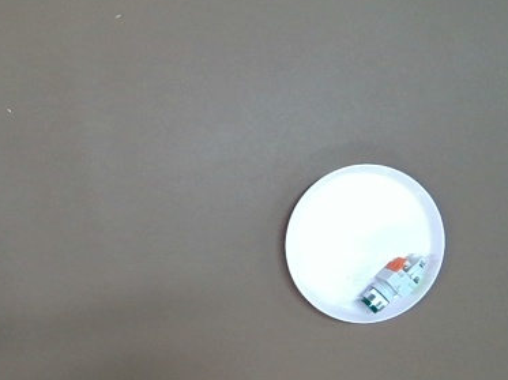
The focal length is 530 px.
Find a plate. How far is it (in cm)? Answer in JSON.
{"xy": [365, 214], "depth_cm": 62.1}
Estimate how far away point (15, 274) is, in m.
0.635
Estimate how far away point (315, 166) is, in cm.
62.0
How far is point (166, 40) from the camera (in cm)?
60.8
